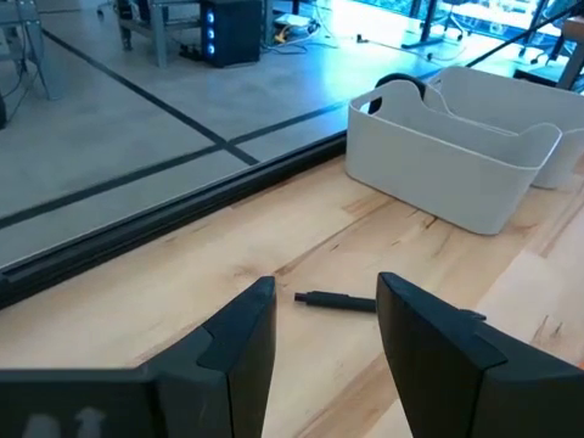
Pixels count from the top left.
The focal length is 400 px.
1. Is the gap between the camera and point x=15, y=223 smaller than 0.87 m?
no
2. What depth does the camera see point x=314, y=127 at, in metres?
roughly 2.428 m
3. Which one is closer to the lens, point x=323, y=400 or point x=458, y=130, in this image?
point x=323, y=400
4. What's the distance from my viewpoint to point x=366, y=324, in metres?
roughly 0.289 m
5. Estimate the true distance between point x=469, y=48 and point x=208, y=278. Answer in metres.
roughly 4.517 m
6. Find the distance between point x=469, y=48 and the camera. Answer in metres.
roughly 4.015 m
